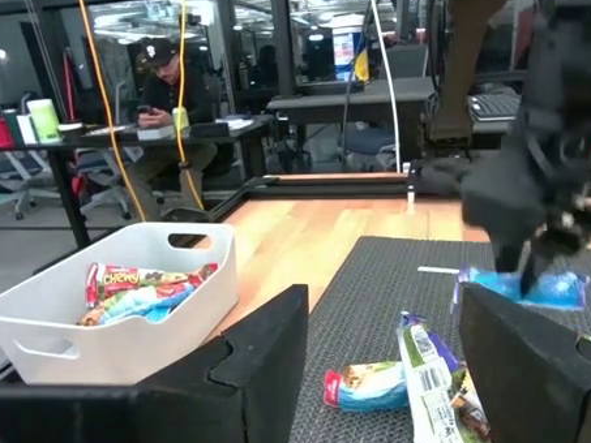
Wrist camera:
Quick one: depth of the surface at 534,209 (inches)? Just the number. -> 9.2
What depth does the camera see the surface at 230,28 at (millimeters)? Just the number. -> 3242
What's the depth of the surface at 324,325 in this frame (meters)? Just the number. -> 0.416
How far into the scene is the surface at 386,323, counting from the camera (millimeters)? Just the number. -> 402
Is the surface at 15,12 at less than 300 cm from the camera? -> No.
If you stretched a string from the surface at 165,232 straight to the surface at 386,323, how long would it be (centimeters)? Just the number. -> 27.3
